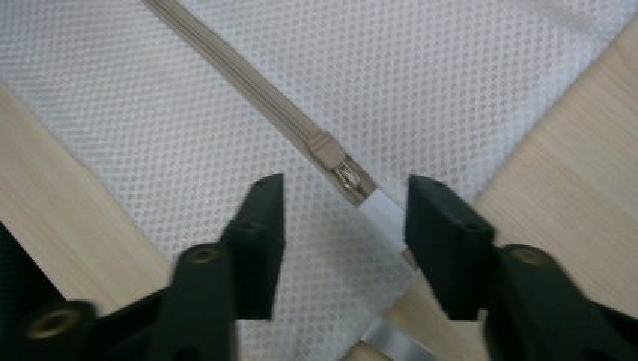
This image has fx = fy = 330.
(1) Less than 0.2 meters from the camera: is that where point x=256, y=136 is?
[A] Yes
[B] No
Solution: A
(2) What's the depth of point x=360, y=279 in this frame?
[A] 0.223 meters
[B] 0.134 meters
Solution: B
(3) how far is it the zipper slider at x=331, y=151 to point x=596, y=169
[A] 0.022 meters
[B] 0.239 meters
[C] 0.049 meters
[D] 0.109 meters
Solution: D
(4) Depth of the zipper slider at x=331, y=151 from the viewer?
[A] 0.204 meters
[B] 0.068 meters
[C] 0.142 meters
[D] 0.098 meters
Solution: C
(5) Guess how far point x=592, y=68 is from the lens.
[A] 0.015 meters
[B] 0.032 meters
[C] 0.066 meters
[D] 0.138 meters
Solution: D
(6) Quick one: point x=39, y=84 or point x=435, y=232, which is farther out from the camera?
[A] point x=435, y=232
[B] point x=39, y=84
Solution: B
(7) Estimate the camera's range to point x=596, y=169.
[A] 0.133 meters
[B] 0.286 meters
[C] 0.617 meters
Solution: A
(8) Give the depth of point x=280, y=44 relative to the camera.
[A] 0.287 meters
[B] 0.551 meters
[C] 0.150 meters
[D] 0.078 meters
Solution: C
